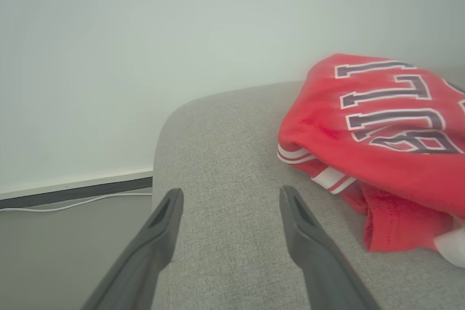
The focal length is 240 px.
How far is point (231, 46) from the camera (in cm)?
49.6
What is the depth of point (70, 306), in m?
0.503
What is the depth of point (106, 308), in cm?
5.8
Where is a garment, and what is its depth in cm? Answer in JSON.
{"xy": [397, 140], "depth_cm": 16.2}
